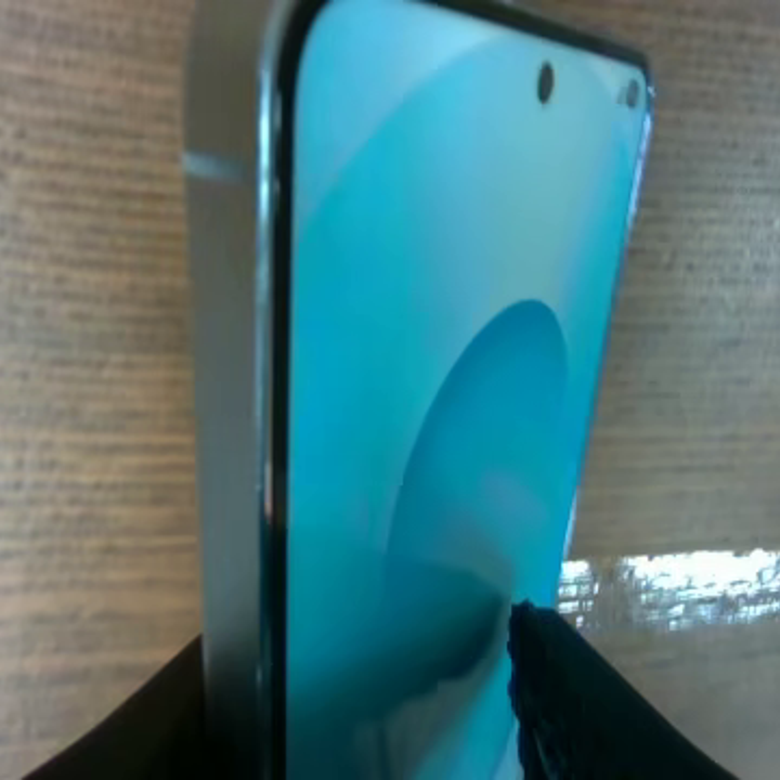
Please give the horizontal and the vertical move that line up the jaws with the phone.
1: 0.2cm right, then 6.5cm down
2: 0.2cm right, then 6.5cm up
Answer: 2: 0.2cm right, then 6.5cm up
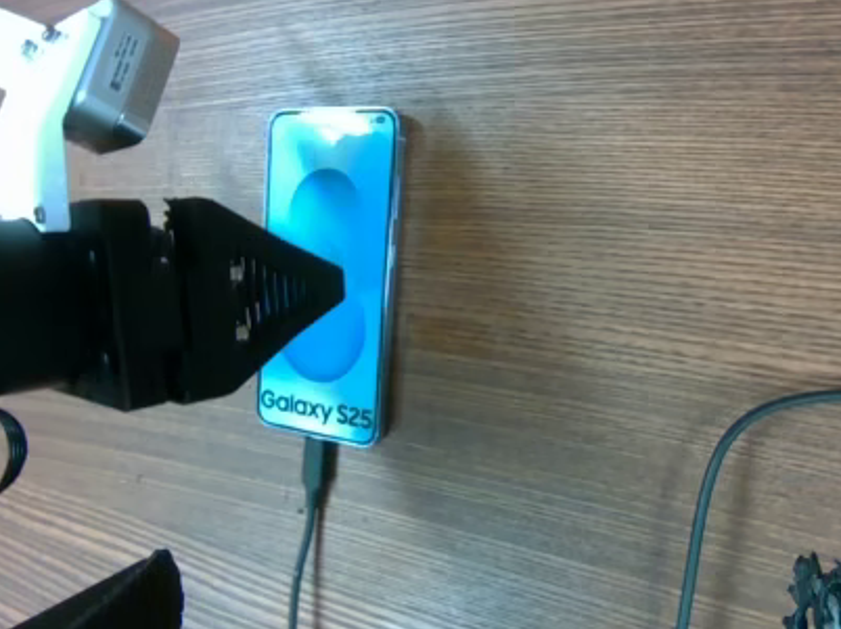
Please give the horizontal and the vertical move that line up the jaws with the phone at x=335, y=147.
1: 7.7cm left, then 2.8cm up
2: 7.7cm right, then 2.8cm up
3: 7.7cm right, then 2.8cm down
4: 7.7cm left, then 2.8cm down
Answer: 1: 7.7cm left, then 2.8cm up
